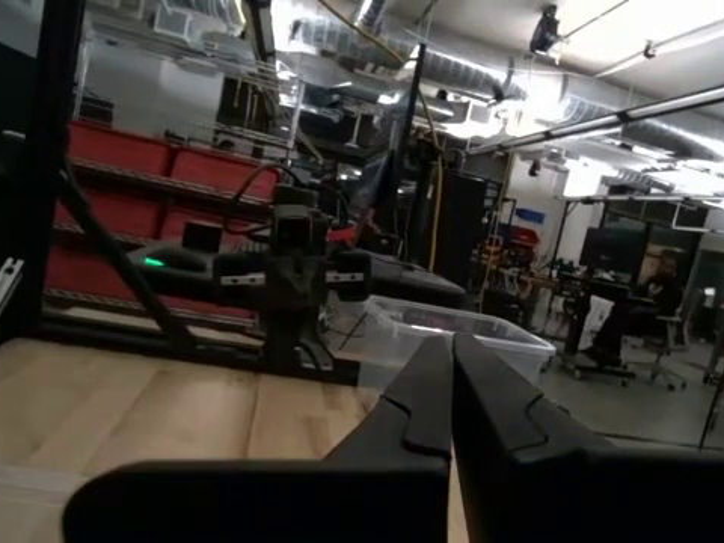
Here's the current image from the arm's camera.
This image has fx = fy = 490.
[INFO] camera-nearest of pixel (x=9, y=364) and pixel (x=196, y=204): Pixel (x=9, y=364)
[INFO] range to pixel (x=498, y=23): 13 ft
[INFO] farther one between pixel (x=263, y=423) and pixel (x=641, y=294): Pixel (x=641, y=294)
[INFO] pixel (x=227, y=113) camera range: 16 ft
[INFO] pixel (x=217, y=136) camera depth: 16 ft
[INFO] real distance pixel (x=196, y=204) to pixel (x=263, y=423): 7 ft
